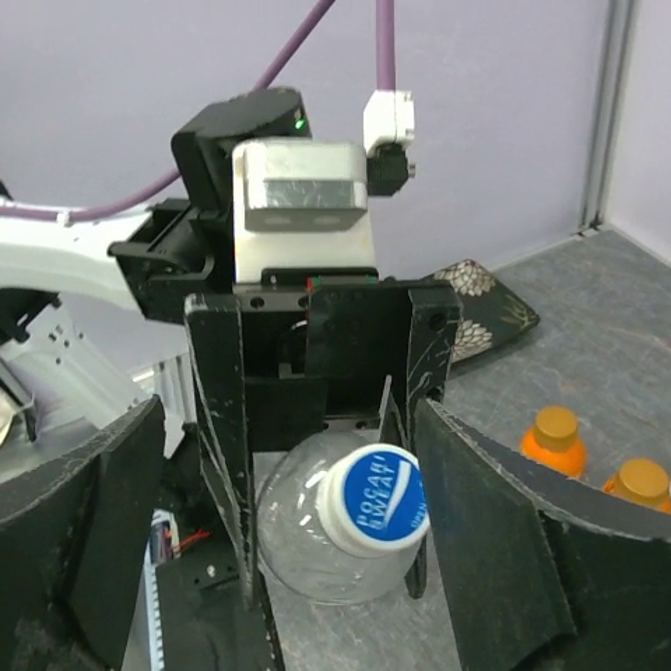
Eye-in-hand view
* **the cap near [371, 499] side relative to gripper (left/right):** Right
